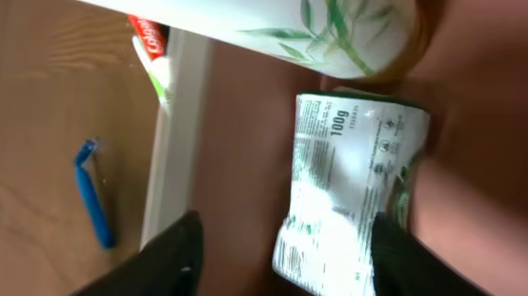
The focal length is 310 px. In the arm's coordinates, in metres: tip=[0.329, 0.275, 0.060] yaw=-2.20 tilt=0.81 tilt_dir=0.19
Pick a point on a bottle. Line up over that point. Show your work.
Bottle: pixel (315, 9)
Going straight down, the gripper lands at: (339, 217)
Error right in the picture ≈ 0.020 m (measured in the arm's xy plane; from this camera angle, the point appears left of the landing spot)
Error up in the picture ≈ 0.061 m
Picture right, in the arm's axes = (cos(yaw), sin(yaw)) = (cos(-2.20), sin(-2.20)) = (-0.589, -0.808)
Picture up, in the arm's axes = (-sin(yaw), cos(yaw)) = (0.808, -0.589)
Move = error right × picture right + error up × picture up = 0.020 × (-0.589, -0.808) + 0.061 × (0.808, -0.589) = (0.038, -0.052) m
New position = tip + move = (0.329, 0.275) + (0.038, -0.052) = (0.367, 0.223) m
Length of the move = √(0.038² + (-0.052)²) = 0.064 m
Lined up to begin with (within 0.02 m)? 0.064 ≥ 0.02, so no
